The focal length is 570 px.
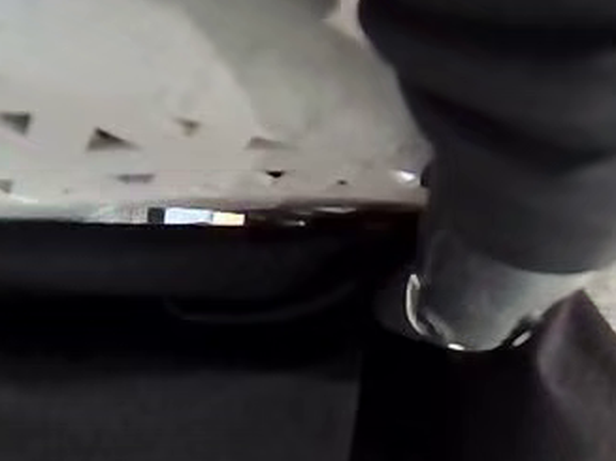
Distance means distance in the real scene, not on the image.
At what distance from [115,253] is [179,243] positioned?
1.3 cm

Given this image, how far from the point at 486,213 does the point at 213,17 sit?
0.135ft

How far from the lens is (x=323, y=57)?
0.231 feet

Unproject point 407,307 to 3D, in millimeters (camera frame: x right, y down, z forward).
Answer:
(18, 14, 107)

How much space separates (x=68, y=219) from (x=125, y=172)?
0.091ft

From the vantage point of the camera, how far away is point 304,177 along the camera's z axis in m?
0.095

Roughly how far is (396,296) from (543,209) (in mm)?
43

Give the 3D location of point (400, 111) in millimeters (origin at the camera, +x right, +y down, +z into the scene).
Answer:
(13, -16, 80)

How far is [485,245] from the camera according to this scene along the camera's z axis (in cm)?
8.2

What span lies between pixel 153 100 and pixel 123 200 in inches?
1.36

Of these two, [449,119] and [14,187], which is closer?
[449,119]

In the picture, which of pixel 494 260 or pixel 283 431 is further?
pixel 283 431

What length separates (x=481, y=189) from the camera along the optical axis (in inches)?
2.76

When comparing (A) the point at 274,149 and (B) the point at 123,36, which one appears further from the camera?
(A) the point at 274,149

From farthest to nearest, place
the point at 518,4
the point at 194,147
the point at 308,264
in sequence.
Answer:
1. the point at 308,264
2. the point at 194,147
3. the point at 518,4

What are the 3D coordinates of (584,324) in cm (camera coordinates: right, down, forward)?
(6.2, 2.1, 13.4)

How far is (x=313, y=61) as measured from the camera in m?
0.071

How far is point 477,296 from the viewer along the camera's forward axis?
97 mm

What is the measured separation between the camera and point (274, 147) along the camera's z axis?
8.4 cm

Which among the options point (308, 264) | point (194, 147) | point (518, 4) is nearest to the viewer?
point (518, 4)

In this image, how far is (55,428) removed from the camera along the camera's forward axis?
120 millimetres

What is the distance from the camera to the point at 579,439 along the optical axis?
12.9 centimetres

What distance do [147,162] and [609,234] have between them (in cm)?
6.5
